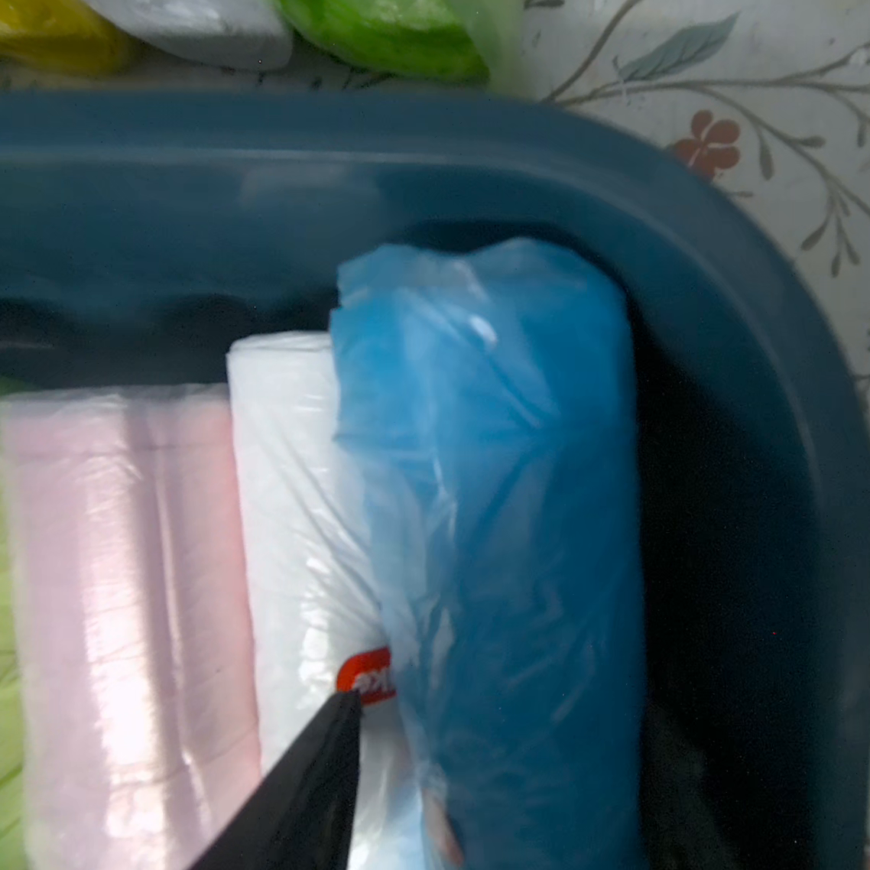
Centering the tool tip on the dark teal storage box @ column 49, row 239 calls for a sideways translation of 0.080 m to the left.
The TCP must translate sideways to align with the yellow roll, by 0.108 m to the left.
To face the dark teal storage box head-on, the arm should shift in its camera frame up.
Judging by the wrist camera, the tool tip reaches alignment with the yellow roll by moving up.
